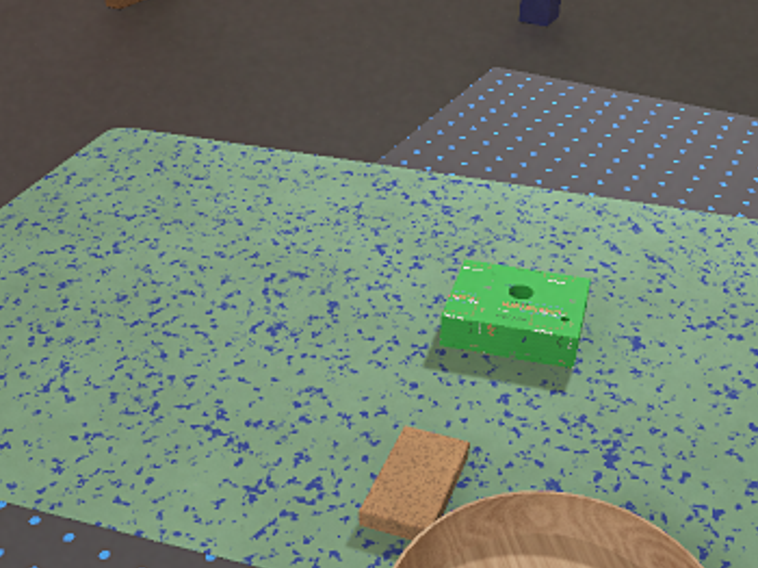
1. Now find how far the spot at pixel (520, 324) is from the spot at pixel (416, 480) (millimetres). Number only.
130
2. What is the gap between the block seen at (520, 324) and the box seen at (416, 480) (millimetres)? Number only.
85
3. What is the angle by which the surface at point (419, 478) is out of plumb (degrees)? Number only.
90
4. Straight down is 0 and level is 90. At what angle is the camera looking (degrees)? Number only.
56
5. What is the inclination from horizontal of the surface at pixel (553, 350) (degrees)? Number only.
90
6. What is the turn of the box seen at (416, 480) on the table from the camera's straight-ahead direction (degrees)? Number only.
23
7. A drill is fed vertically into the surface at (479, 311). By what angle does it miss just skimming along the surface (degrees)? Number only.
88
